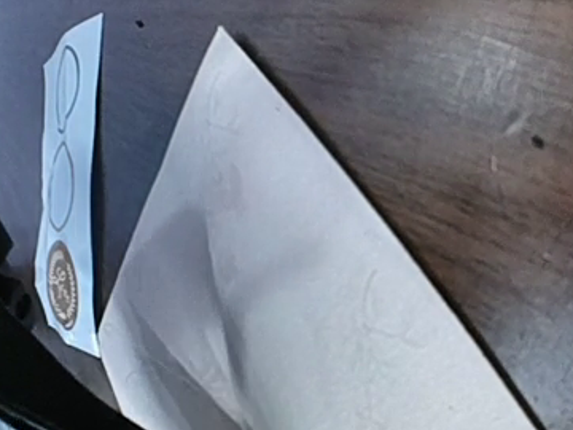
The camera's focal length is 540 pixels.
measured distance the surface at 465,158 to the envelope at 408,360 (millimetres): 30
greater camera distance (the surface at 465,158, the surface at 304,290): surface at 304,290
the table at 534,26 distance from lens (millimetres): 60
the surface at 83,50 depth value (millimetres): 176
depth reading for the envelope at 408,360 (millimetres): 74
lens-to-surface at 471,177 distance (millimetres): 68
the surface at 83,50 → the table at 534,26 length (millimetres): 158
the surface at 368,261 depth (from camera) (millimetres): 81
